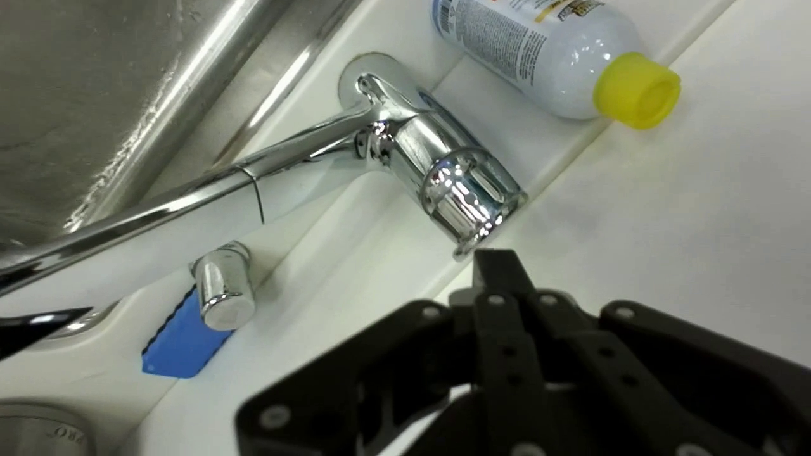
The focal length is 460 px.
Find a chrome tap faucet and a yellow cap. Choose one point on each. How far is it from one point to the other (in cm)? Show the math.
Chrome tap faucet: at (395, 133), depth ≈ 29.3 cm
Yellow cap: at (637, 89), depth ≈ 23.1 cm
Difference across the image ≈ 12.2 cm
Depth difference = 29.3 − 23.1 = 6.2 cm
Distance = √(difference across the image² + depth difference²) = √(12.2² + 6.2²) = 13.7 cm
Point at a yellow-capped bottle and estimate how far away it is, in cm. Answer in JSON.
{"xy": [559, 45], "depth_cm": 25.1}
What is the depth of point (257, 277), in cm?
44.8
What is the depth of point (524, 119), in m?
0.327
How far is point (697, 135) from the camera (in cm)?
26.3
